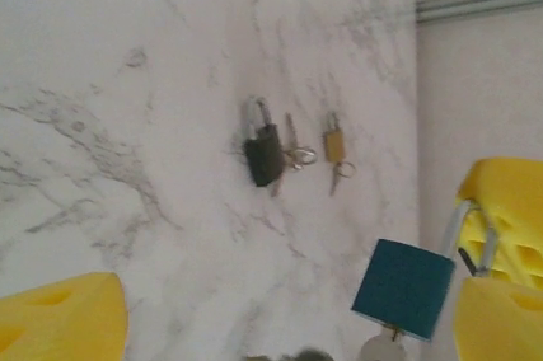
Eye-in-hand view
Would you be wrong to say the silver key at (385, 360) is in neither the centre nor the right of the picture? yes
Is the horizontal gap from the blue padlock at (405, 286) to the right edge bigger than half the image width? no
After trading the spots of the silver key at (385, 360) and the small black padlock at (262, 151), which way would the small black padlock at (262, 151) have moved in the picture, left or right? right
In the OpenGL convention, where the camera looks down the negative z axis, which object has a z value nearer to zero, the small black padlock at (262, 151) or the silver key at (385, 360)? the silver key
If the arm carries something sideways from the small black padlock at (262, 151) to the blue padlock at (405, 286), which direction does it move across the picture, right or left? right
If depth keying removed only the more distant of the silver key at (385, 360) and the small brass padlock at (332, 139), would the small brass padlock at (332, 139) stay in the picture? no
